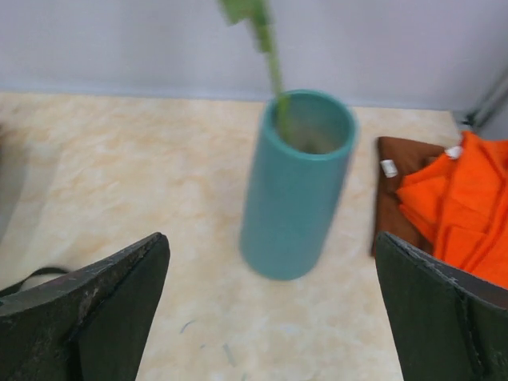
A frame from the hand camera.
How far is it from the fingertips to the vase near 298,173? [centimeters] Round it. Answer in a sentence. The gap is 10 cm.
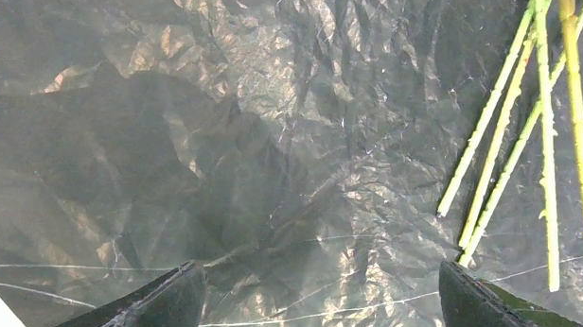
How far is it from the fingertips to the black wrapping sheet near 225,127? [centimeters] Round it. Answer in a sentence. The gap is 8 cm.
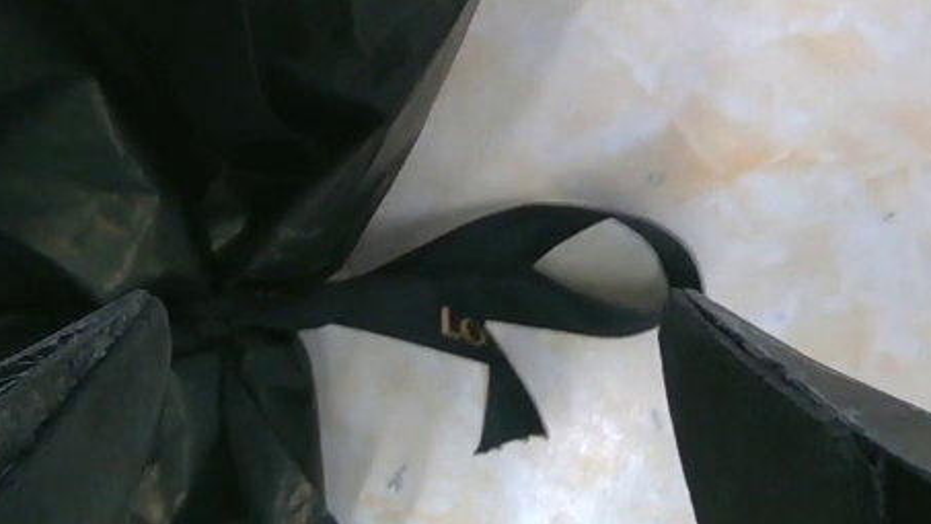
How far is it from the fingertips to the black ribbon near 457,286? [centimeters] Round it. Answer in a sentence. The gap is 13 cm.
